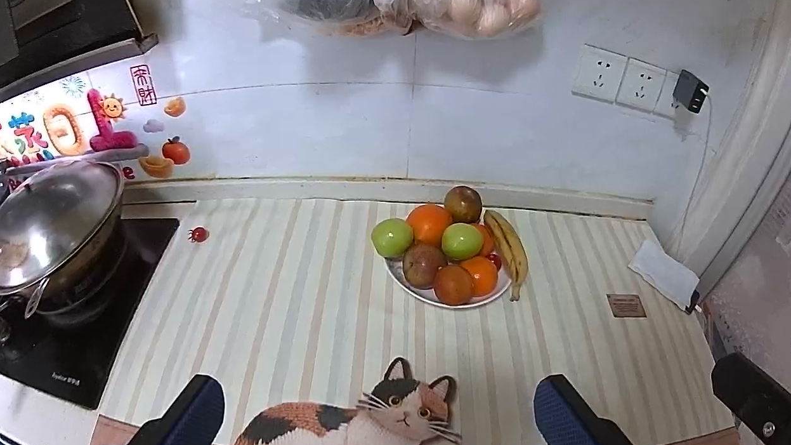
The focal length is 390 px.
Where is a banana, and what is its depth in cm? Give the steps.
Pixel: (513, 253)
Opposite edges: (496, 212), (521, 286)
Size in the image = √((521 − 496)² + (286 − 212)²) = 78 px
Actual size ≈ 11.5 cm
Depth = focal length × actual size / size in the image = 390 × 11.5 / 78 = 57.5 cm
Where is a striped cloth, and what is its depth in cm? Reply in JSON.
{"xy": [287, 308], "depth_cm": 56.3}
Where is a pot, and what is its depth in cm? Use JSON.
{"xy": [48, 236], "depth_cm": 42.1}
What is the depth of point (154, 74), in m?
0.537
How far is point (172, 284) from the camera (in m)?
0.589
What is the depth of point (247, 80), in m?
0.561
